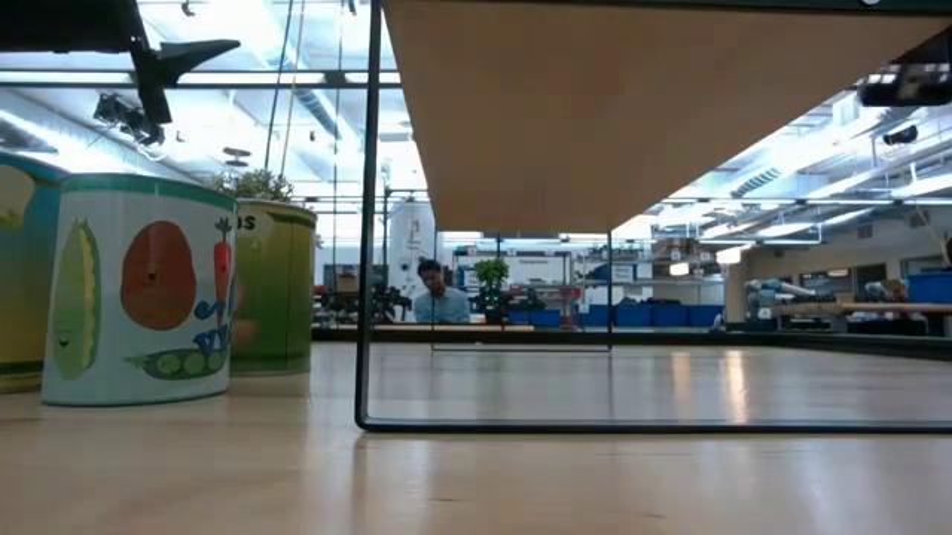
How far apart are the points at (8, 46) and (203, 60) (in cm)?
14.0
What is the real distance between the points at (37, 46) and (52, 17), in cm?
3.2
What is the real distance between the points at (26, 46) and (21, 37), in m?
0.011
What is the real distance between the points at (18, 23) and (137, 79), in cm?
8.8
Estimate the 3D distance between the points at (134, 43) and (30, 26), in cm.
7.1
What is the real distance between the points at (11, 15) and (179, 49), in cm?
11.7
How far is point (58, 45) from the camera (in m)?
0.401
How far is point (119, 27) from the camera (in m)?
0.415
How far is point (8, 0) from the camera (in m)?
0.374
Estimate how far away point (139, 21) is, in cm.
43.8
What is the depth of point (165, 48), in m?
0.466
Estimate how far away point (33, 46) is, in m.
0.401
